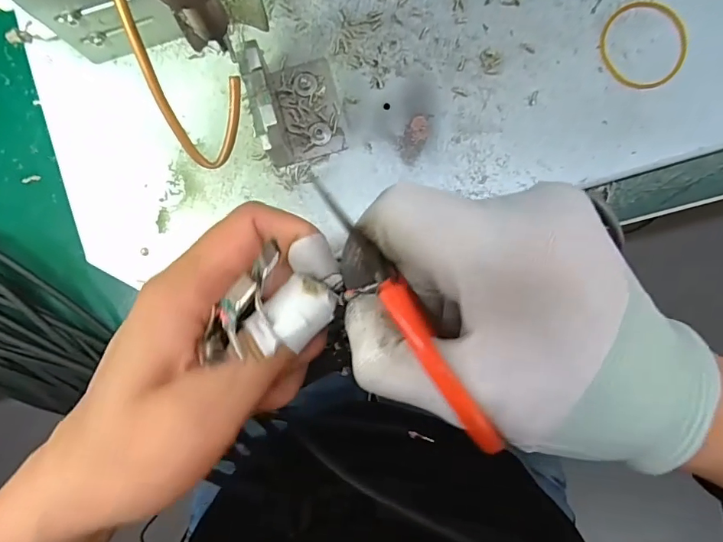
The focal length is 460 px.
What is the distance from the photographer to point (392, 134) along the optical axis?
9.98 inches

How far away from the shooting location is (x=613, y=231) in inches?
10.56

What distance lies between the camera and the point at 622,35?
25.4 centimetres

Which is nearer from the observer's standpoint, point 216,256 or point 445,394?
point 445,394

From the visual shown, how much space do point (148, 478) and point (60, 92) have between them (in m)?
0.220

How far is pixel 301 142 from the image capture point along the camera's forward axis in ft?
0.823

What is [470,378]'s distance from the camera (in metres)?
0.139

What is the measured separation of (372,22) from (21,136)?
0.209 meters

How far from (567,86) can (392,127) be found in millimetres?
98

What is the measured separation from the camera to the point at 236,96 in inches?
6.89

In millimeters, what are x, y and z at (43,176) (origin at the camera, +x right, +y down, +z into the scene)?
(-183, -54, 269)

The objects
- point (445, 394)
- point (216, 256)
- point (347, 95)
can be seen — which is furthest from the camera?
point (347, 95)

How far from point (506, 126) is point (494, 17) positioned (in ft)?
0.194

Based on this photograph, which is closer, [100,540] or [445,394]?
[445,394]

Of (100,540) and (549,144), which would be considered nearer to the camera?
(100,540)

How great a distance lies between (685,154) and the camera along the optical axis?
0.254m

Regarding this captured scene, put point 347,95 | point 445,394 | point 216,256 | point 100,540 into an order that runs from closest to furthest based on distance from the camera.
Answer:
point 445,394, point 216,256, point 100,540, point 347,95

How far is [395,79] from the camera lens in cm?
25.4

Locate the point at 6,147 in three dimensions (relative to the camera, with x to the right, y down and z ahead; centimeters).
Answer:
(-20.4, -7.1, 26.9)

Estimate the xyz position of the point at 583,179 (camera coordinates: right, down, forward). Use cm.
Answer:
(12.0, -5.0, 25.1)

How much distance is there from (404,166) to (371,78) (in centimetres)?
5.1

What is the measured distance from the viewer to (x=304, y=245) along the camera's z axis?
0.166 meters
